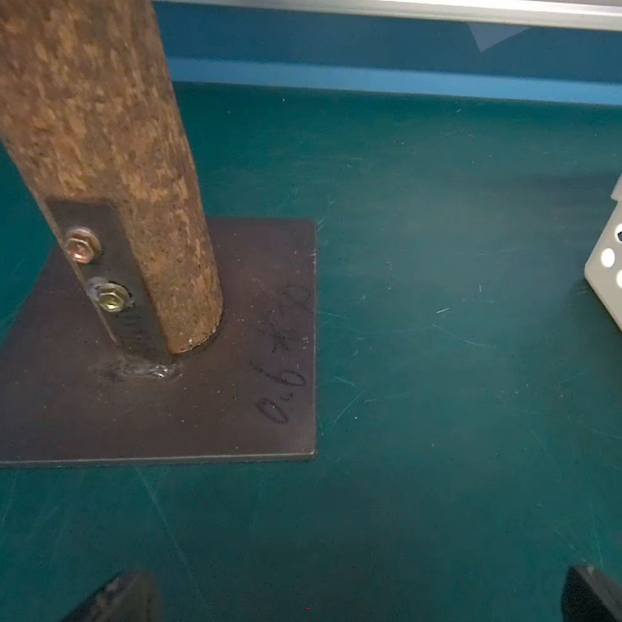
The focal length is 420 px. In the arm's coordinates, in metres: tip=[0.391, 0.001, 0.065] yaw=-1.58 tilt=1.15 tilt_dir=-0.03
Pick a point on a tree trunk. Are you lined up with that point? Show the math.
Tree trunk: at (72, 120)
Spot straight below the gripper: (353, 613)
Error right in the image ≈ -0.075 m
Error up in the image ≈ 0.084 m
Image right, in the arm's axes = (cos(yaw), sin(yaw)) = (cos(-1.58), sin(-1.58)) = (-0.009, -1.000)
Image up, in the arm's axes = (-sin(yaw), cos(yaw)) = (1.000, -0.009)
Move = error right · image right + error up · image up = -0.075 · (-0.009, -1.000) + 0.084 · (1.000, -0.009) = (0.085, 0.074) m
Target = tip + move = (0.391, 0.001) + (0.085, 0.074) = (0.476, 0.075) m
Length of the move = √(0.085² + 0.074²) = 0.113 m
Lined up (within 0.02 m)? 0.113 ≥ 0.02, so no
